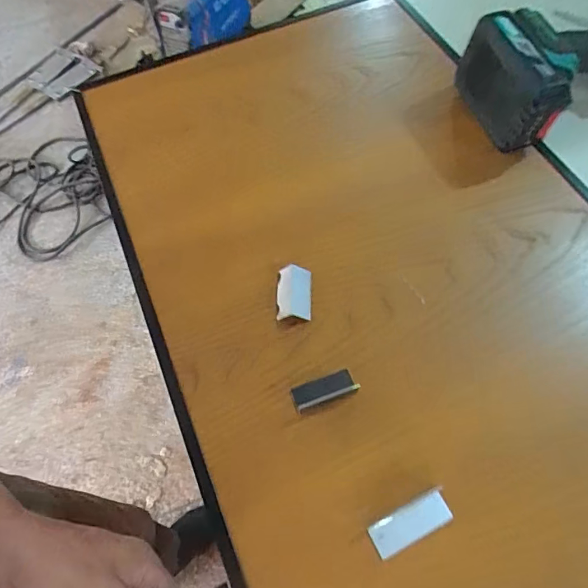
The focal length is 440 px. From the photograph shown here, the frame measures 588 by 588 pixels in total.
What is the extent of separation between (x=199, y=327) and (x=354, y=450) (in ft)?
0.505

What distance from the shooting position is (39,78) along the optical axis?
199.1 cm

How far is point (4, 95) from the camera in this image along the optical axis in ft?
6.534

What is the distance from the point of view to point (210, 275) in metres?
0.384

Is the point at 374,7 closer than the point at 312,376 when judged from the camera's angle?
No

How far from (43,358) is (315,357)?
133.4 cm

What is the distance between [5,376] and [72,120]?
45.51 inches

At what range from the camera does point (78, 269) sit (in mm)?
1554

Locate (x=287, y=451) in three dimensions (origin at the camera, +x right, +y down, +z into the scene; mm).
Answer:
(-5, 113, 312)

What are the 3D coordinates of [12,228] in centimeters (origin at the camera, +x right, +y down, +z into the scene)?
(-106.9, -24.7, 165.9)

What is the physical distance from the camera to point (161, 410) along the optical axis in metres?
1.301

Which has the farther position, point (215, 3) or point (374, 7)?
point (215, 3)

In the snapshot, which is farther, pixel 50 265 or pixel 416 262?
pixel 50 265

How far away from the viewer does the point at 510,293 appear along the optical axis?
0.356m

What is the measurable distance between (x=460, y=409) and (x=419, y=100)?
32.0cm

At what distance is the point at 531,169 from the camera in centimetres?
40.8

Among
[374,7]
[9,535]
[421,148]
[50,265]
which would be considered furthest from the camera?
[50,265]

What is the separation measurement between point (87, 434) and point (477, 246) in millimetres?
1283

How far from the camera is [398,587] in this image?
0.273 meters

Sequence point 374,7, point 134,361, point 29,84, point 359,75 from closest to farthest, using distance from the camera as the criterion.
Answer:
point 359,75
point 374,7
point 134,361
point 29,84

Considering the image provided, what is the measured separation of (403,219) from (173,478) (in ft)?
3.610

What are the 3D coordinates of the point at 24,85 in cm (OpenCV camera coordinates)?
(-123.0, -95.2, 199.5)

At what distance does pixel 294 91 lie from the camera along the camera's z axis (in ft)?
1.612
